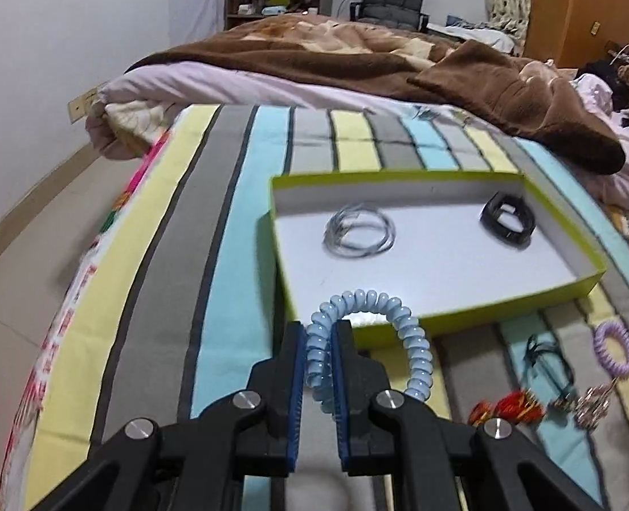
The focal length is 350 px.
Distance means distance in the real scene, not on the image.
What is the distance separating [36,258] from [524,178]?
48.45 inches

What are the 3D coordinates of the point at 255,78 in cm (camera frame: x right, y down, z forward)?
(-11.6, -34.5, 62.0)

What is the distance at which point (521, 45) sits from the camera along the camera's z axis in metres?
1.88

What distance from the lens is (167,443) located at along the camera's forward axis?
0.06 meters

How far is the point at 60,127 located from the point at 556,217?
4.885 ft

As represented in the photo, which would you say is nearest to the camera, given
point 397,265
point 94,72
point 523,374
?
point 523,374

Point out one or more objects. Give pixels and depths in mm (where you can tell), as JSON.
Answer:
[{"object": "black hair tie", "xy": [547, 359]}, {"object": "green box", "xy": [441, 325], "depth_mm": 205}, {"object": "black band", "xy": [510, 219]}, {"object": "brown blanket", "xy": [379, 71], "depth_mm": 756}, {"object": "purple coil tie", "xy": [613, 350]}, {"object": "light blue coil hair tie", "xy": [401, 327]}]

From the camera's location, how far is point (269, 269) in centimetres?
25.0

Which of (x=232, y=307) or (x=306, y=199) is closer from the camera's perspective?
(x=232, y=307)

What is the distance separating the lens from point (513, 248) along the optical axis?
0.945 ft

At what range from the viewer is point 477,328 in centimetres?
22.5

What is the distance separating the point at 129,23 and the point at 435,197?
1636 mm

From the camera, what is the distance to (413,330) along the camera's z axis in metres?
0.13

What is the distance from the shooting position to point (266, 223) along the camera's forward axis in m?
0.29

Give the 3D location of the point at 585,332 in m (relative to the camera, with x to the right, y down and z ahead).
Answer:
(0.226, 0.067, 0.224)

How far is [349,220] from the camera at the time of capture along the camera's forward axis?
29.3 cm

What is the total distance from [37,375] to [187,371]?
0.340 feet

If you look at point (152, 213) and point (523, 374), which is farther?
point (152, 213)
